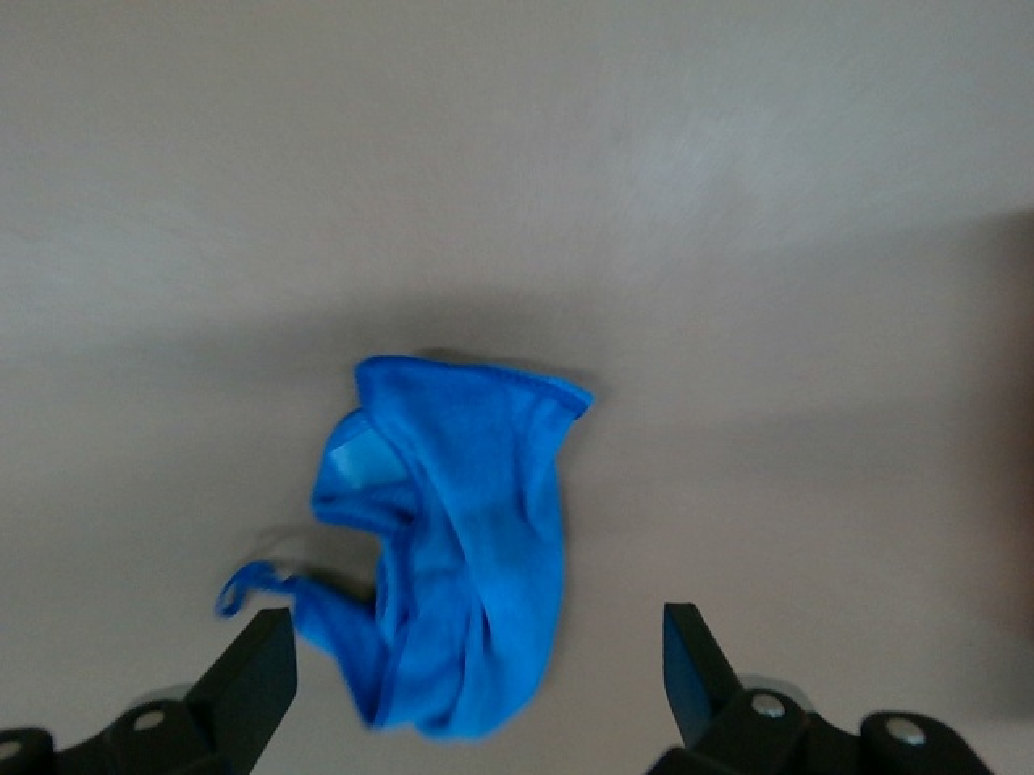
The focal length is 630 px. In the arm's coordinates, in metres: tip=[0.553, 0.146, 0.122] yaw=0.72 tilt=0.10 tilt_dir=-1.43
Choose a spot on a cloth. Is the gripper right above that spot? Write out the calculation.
Cloth: at (443, 464)
Where the gripper would land: (506, 483)
Gap right in the picture ≈ -0.025 m
Gap up in the picture ≈ 0.011 m
Picture right, in the arm's axes = (cos(yaw), sin(yaw)) = (cos(0.72), sin(0.72)) = (0.752, 0.659)
Picture up, in the arm's axes = (-sin(yaw), cos(yaw)) = (-0.659, 0.752)
Move = gap right × picture right + gap up × picture up = -0.025 × (0.752, 0.659) + 0.011 × (-0.659, 0.752) = (-0.026, -0.008) m
New position = tip + move = (0.553, 0.146) + (-0.026, -0.008) = (0.527, 0.138) m
Distance to move = √((-0.026)² + (-0.008)²) = 0.027 m
Lined up (within 0.02 m)? 0.027 ≥ 0.02, so no
